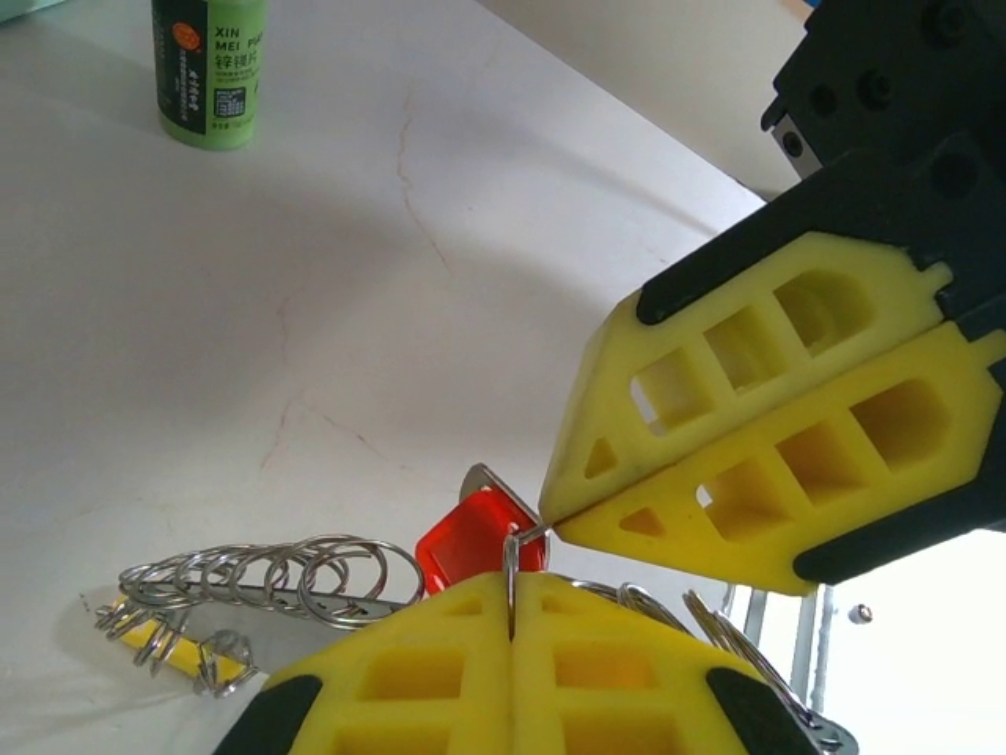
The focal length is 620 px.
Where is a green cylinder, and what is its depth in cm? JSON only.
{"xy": [208, 40], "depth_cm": 29.1}
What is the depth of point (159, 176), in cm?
31.7
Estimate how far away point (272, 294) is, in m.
0.305
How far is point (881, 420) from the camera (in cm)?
8.8
